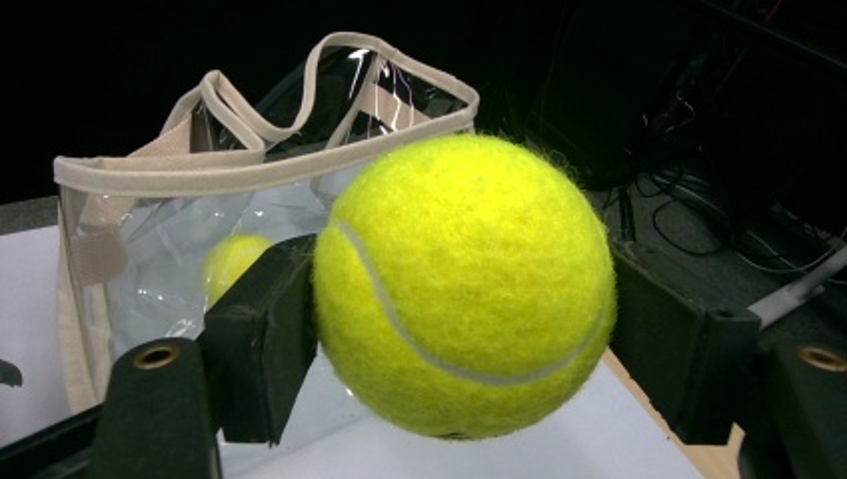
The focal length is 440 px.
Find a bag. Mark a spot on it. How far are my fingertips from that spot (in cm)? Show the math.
Where the fingertips would meet: at (457, 264), depth ~ 11.2 cm
Bag: at (260, 166), depth ~ 17.8 cm
Ahead = object depth - fingertip depth = 17.8 - 11.2 = 6.6 cm
Right of the fingertips ~ -7.5 cm
Down from the fingertips ~ -3.6 cm
Distance = sqrt(ahead**2 + right**2 + down**2) = sqrt(6.6**2 + (-7.5)**2 + (-3.6)**2) = 10.6 cm
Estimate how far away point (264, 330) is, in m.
0.067
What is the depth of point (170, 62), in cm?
107.9
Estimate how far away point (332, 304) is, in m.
0.080
